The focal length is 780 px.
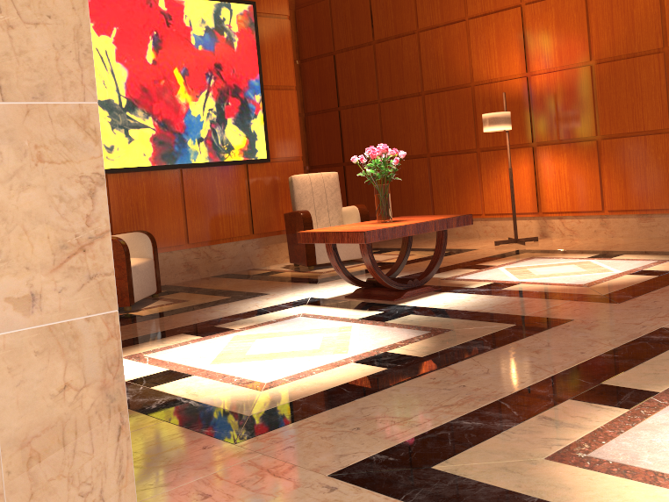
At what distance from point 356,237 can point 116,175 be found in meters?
3.06

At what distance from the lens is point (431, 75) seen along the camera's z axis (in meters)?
9.71

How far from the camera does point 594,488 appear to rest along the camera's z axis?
2.19 metres

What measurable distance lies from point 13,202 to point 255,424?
4.53 feet

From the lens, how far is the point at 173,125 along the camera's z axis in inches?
300

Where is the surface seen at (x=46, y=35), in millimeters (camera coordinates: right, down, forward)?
(-787, -588, 2106)

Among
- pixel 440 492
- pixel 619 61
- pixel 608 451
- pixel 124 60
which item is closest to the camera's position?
pixel 440 492

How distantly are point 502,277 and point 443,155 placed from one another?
3894 mm

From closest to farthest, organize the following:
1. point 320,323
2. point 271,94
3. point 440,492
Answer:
point 440,492 < point 320,323 < point 271,94

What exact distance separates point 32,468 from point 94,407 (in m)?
0.21

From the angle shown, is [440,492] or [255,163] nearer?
[440,492]

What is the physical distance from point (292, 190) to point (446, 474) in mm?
5989

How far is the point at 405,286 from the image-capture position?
18.6 feet

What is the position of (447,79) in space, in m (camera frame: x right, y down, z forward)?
(1.40, -2.13, 9.53)

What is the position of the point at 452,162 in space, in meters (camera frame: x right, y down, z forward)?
(1.48, -1.10, 9.65)

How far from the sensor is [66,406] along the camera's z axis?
2174mm

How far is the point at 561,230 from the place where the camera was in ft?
28.5

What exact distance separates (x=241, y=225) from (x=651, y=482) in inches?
252

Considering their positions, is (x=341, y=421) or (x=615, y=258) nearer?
(x=341, y=421)

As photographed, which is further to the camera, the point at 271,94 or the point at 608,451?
the point at 271,94

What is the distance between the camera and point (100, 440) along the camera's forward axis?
88.3 inches

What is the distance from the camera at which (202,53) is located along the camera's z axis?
782 cm

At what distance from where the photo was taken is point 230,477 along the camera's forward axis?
253 centimetres
